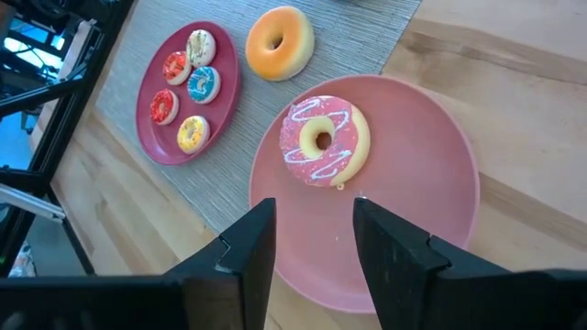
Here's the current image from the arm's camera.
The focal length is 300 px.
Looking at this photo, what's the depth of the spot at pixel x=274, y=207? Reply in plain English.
The distance between the lens and the spot at pixel x=274, y=207 is 9.9 cm.
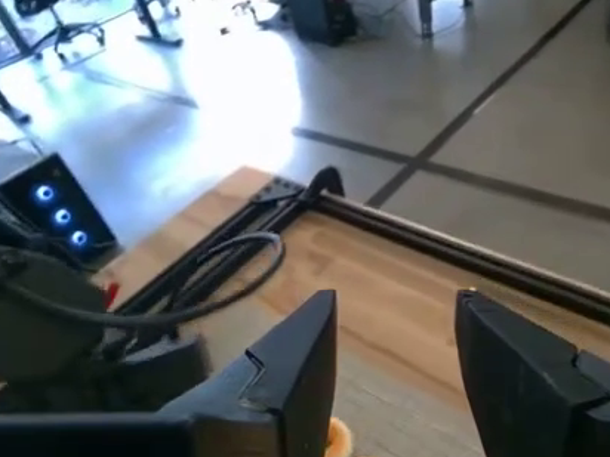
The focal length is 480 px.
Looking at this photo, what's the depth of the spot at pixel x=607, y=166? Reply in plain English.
The distance between the lens and the spot at pixel x=607, y=166 is 184.4 cm.
